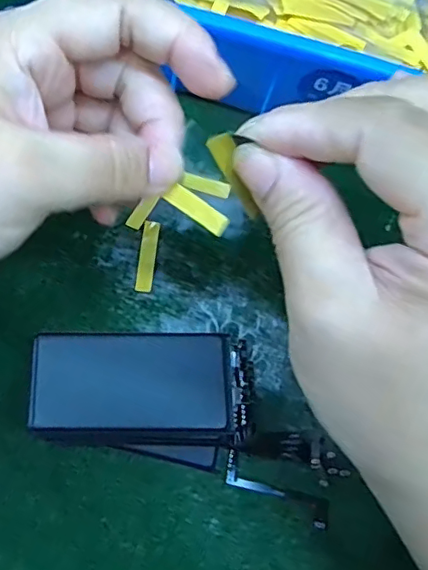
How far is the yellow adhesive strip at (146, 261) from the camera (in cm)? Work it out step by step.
Edge pixels: (152, 221), (142, 293)
Actual size ≈ 3.4 cm
Size in pixels = √((152 - 142)² + (293 - 221)²) = 73 px
Focal length ≈ 550 px
Depth = focal length × actual size / size in pixels = 550 × 3.4 / 73 = 25.6 cm
